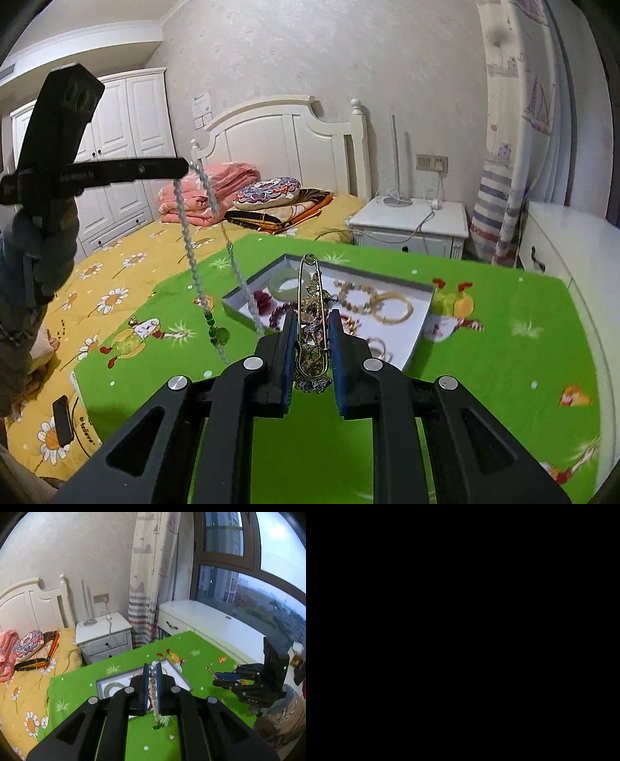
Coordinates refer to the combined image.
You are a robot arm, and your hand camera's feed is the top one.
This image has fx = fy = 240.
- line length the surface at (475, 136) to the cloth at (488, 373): 119.0 centimeters
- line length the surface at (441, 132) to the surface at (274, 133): 101.8 centimeters
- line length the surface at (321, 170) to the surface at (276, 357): 146.5 centimeters
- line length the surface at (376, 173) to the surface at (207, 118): 150.3 centimeters
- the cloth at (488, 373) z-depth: 20.9 centimeters
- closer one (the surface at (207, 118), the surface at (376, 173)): The surface at (376, 173)
